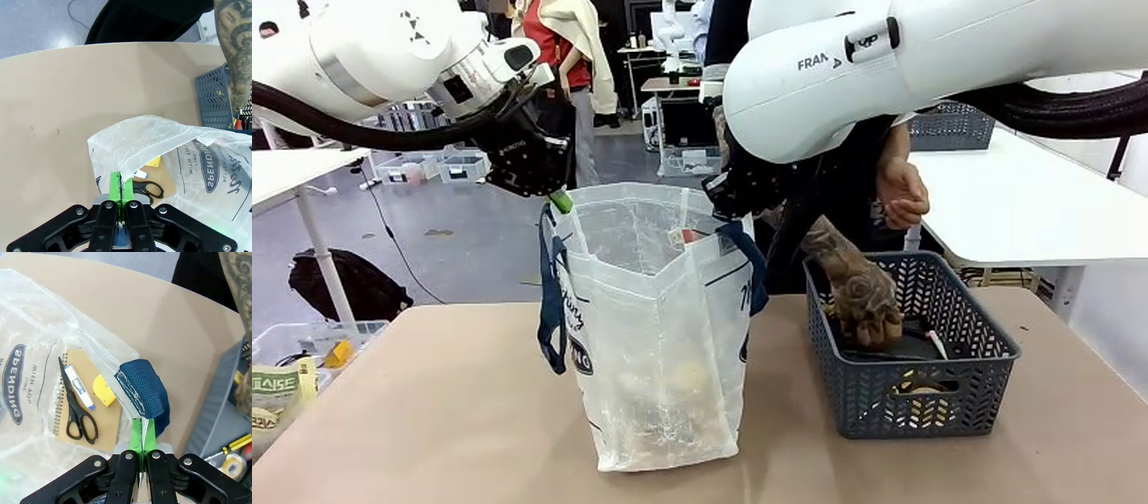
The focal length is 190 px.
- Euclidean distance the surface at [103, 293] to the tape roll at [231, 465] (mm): 439
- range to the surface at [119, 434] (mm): 348
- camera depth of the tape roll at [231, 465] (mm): 301
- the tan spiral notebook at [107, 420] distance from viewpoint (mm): 350
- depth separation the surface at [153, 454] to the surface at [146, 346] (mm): 275
